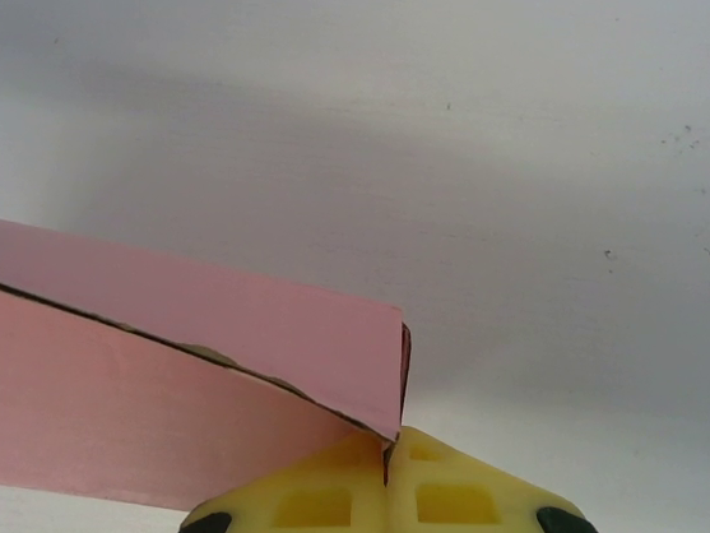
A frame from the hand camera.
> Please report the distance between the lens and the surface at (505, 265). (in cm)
20.5 centimetres
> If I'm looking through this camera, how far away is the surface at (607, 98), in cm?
22.1 centimetres
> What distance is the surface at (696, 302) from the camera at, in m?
0.198 metres
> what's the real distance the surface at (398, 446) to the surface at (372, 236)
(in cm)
13.4 centimetres
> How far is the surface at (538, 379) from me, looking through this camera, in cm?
19.3 centimetres
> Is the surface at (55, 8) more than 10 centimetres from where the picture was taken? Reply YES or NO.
YES
